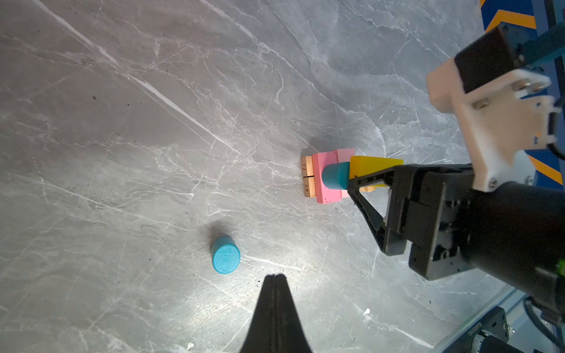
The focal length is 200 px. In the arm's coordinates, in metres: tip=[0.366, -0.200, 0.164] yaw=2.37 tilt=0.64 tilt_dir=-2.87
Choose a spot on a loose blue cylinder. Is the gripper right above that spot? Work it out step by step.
Loose blue cylinder: pixel (225, 255)
Spot straight below the gripper: (229, 229)
Gap right in the image ≈ -0.008 m
Gap up in the image ≈ -0.019 m
Image right, in the arm's axes = (cos(yaw), sin(yaw)) = (cos(2.37), sin(2.37)) = (-0.717, 0.697)
Image up, in the arm's axes = (-sin(yaw), cos(yaw)) = (-0.697, -0.717)
Move = gap right × image right + gap up × image up = -0.008 × (-0.717, 0.697) + (-0.019) × (-0.697, -0.717) = (0.019, 0.008) m
Target = tip + move = (0.366, -0.200) + (0.019, 0.008) = (0.385, -0.192) m
Distance to move = √(0.019² + 0.008²) = 0.021 m
Lined up (within 0.02 m)? 0.021 ≥ 0.02, so no
